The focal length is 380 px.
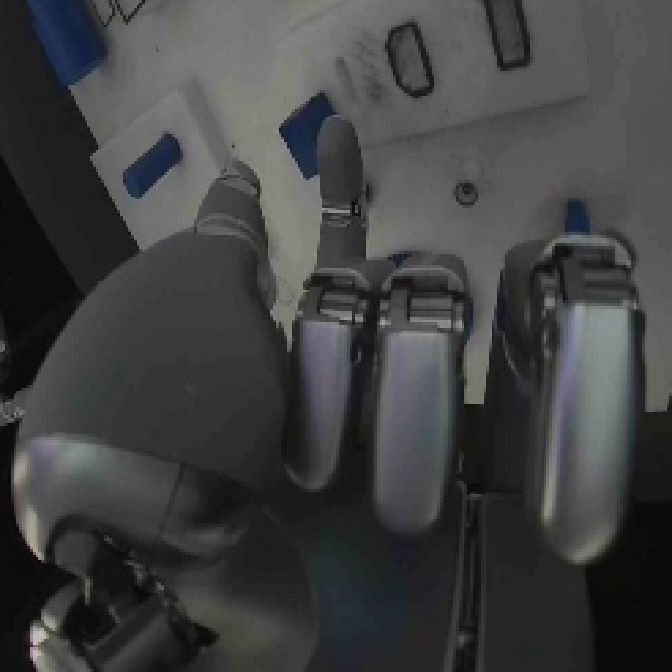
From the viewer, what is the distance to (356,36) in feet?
0.405

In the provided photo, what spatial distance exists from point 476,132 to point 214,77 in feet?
0.446

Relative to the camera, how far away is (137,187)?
0.180m

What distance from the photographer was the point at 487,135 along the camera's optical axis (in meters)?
0.137

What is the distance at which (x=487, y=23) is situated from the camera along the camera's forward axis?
0.334 feet

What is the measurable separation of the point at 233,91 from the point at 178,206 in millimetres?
90

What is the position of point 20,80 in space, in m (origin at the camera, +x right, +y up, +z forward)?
(-0.356, 0.215, 0.278)

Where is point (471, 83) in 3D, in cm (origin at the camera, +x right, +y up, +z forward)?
(5.2, 7.0, 11.9)

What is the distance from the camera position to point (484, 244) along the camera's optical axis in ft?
0.563

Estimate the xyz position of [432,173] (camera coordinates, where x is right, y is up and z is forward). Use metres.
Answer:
(0.045, 0.056, 0.160)

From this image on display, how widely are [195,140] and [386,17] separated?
12.7cm

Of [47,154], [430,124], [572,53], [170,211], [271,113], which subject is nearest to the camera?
[572,53]

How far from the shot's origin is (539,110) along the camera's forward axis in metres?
0.121

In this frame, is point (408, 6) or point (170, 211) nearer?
point (408, 6)

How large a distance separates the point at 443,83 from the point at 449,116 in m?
0.011

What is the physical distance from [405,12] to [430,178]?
0.208 ft

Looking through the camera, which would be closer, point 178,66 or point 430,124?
point 430,124

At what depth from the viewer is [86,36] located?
0.169 metres

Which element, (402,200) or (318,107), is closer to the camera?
(318,107)

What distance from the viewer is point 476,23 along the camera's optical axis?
103 mm

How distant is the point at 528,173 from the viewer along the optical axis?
0.139 meters

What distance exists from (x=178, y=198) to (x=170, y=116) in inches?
2.11

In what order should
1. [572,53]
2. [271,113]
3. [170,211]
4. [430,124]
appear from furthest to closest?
[170,211]
[271,113]
[430,124]
[572,53]
